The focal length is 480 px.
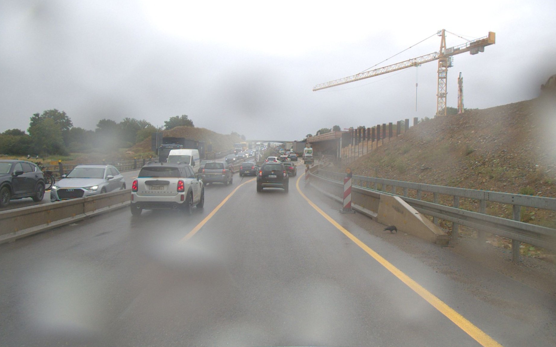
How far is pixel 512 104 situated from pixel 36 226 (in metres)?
27.3

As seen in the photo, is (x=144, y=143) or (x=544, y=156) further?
(x=544, y=156)

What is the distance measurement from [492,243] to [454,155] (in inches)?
588

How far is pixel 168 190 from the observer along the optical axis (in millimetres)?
13885

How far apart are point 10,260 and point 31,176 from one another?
10.1 metres

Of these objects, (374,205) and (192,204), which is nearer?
(192,204)

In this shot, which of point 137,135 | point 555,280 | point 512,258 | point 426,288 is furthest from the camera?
point 137,135

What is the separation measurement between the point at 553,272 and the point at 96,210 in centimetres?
1194

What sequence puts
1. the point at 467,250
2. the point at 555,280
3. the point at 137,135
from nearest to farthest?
the point at 555,280 < the point at 467,250 < the point at 137,135

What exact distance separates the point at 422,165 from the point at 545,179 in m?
12.1

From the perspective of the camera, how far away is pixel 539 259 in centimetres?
891

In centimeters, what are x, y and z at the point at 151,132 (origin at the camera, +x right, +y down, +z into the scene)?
(-362, -112, 1386)

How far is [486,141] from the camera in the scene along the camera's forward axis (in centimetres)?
2507

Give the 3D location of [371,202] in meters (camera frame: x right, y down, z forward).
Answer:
(3.18, 0.93, 16.48)

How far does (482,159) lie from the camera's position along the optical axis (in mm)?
22362

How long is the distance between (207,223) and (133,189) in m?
2.37

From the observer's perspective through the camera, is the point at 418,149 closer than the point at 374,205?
No

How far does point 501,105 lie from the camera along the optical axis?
30467 mm

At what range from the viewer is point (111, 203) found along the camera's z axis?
51.9 feet

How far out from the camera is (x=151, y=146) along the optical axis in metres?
13.8

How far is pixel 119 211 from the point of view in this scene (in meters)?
13.7

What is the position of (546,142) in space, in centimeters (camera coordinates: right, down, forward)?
(1078, -118, 1935)

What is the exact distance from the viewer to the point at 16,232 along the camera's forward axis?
981cm
